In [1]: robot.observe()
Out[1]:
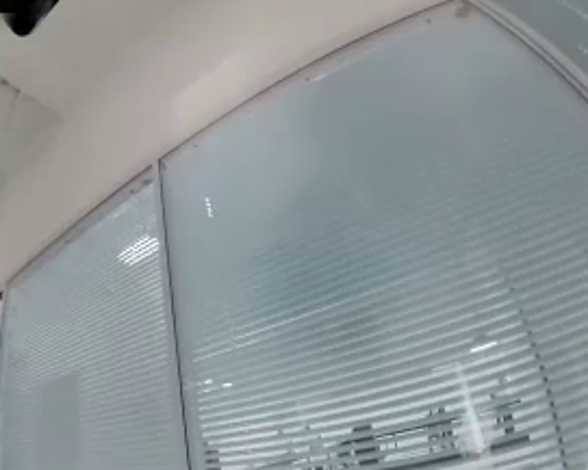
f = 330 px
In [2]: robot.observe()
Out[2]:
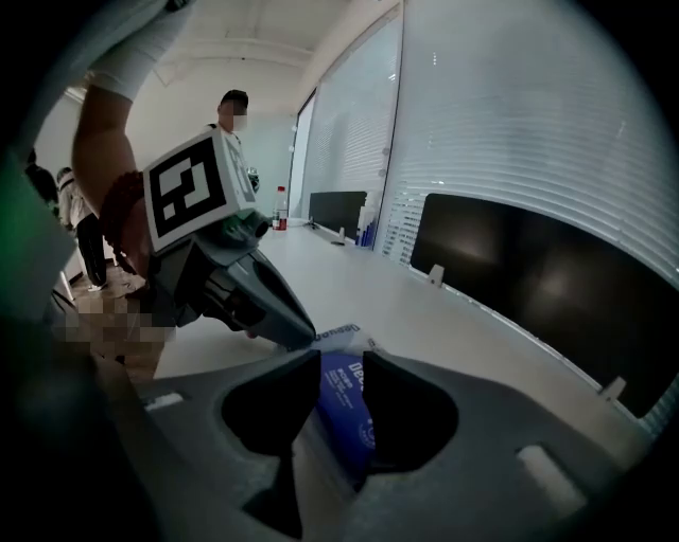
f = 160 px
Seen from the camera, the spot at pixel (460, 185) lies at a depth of 344 mm.
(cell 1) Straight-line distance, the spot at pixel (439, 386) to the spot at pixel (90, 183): 1435 mm.
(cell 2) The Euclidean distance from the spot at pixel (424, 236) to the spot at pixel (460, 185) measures 177 mm.
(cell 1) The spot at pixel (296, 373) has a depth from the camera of 656 mm.
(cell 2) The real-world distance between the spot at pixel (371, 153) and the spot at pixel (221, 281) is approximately 797 mm.
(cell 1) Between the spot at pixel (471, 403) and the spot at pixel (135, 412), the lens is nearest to the spot at pixel (471, 403).
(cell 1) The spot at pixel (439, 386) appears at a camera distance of 560 mm.
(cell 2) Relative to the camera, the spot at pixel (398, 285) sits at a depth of 388 mm.
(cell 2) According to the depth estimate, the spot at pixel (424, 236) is 435 mm from the camera.
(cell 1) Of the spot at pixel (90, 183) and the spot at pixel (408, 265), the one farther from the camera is the spot at pixel (90, 183).
